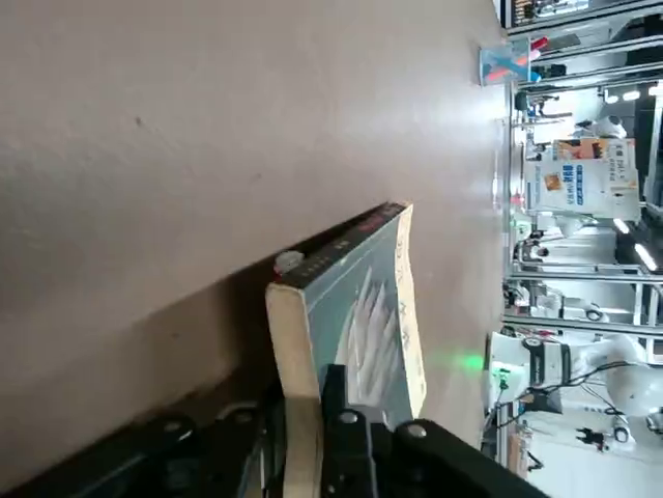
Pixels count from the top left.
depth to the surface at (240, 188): 15.3 cm.
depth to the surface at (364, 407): 12.7 cm.
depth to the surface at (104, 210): 10.4 cm.
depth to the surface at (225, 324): 14.7 cm.
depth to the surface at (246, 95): 15.5 cm.
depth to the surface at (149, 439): 9.9 cm.
